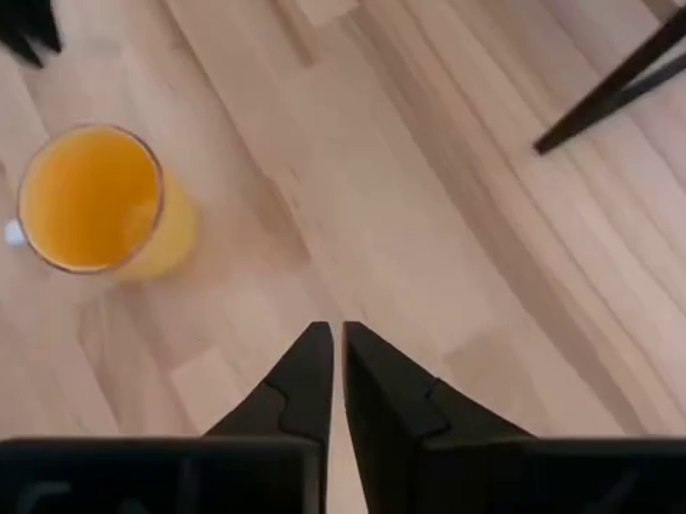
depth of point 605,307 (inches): 13.6
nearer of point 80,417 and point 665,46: point 665,46
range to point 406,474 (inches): 2.5
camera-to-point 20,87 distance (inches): 14.4
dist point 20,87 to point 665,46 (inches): 17.5
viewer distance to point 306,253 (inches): 13.7
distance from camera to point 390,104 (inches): 14.4
